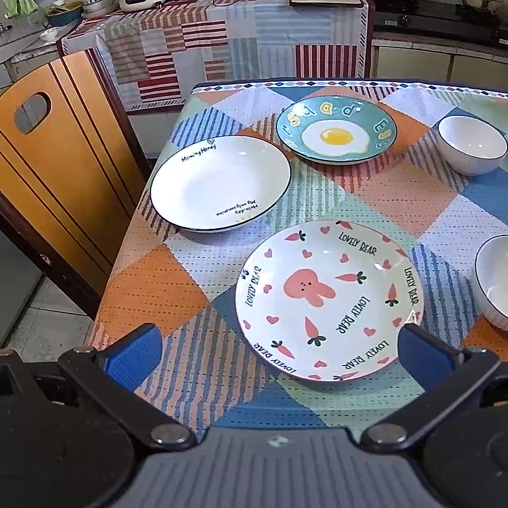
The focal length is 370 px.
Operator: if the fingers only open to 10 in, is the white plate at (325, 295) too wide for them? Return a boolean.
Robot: false
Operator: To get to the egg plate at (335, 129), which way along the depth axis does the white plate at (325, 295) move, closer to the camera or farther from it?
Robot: farther
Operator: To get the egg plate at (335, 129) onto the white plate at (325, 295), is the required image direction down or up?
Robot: down
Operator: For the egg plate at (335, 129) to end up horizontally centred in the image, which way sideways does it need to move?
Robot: left
